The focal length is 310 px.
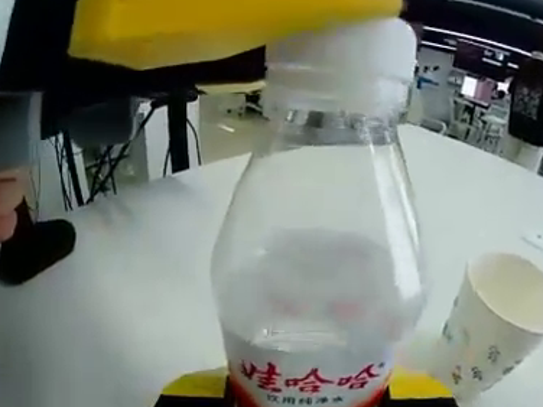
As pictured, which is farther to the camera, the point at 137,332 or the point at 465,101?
the point at 465,101

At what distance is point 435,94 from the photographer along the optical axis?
2886 mm

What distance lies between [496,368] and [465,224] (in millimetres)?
280

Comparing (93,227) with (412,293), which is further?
(93,227)

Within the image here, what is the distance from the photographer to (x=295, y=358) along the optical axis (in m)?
0.06

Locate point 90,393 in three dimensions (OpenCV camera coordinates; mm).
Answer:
(-115, 109, 135)

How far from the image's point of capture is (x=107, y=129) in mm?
104

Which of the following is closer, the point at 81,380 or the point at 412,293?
the point at 412,293

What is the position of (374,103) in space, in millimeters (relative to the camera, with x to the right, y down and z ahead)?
(18, -18, 50)

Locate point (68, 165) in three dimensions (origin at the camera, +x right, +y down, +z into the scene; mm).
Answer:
(-900, -194, 1133)

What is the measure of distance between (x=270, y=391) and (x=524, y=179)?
86.2 cm

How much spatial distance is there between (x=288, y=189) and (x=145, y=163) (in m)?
1.90

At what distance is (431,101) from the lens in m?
2.90

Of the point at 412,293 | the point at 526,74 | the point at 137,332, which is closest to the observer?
the point at 412,293

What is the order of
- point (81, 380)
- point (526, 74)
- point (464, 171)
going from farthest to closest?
point (526, 74), point (464, 171), point (81, 380)

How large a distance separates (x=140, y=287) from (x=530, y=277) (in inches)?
11.01

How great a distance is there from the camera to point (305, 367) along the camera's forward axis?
5.9 cm

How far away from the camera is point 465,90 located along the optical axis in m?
2.58

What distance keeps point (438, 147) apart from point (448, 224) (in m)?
0.47

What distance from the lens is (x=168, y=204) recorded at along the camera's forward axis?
1.152 feet

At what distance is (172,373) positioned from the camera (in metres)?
0.16

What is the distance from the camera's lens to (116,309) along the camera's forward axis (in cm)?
20.0

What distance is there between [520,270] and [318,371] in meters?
0.16
